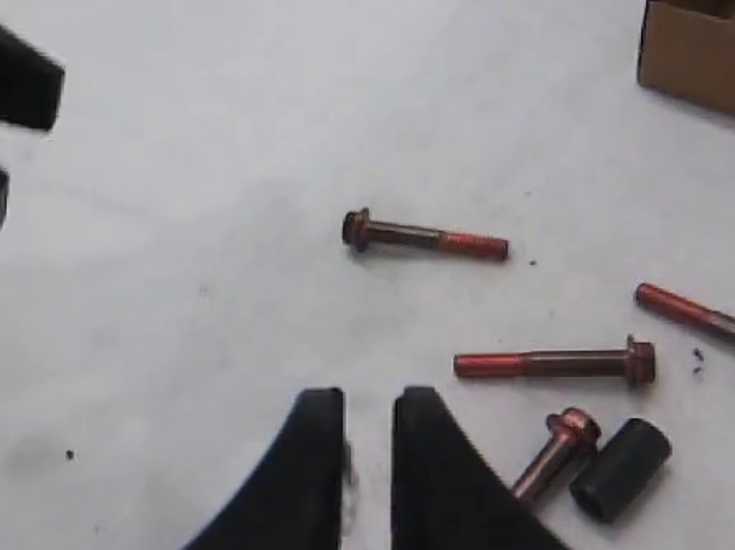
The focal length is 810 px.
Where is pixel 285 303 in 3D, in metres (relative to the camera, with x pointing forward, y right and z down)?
(0.348, -0.035, 0.012)

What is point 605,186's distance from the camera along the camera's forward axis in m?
0.365

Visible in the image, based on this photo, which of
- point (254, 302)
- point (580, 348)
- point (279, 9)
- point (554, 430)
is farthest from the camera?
point (279, 9)

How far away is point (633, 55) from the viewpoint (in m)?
0.419

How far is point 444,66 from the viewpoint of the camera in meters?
0.433

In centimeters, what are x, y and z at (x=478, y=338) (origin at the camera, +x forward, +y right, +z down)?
(32.4, 4.4, 2.5)

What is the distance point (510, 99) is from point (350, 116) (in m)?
0.083

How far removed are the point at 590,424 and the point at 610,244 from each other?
0.094 meters

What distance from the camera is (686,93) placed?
1.274ft

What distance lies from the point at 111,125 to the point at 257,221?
0.120 m

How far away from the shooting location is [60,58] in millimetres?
486

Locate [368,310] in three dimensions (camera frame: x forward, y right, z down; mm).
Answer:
(339, 0, 15)

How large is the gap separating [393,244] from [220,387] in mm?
98

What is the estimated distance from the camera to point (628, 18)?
438mm

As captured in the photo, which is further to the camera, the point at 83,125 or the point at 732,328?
the point at 83,125

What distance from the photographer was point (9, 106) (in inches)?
8.64

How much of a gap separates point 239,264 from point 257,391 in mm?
68

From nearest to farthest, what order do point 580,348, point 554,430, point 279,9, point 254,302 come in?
point 554,430
point 580,348
point 254,302
point 279,9

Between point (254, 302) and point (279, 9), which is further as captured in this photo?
point (279, 9)

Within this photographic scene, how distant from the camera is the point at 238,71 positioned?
17.93 inches

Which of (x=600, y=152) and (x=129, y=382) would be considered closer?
(x=129, y=382)

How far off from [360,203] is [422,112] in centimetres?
6.9

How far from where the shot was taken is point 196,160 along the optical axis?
1.352ft
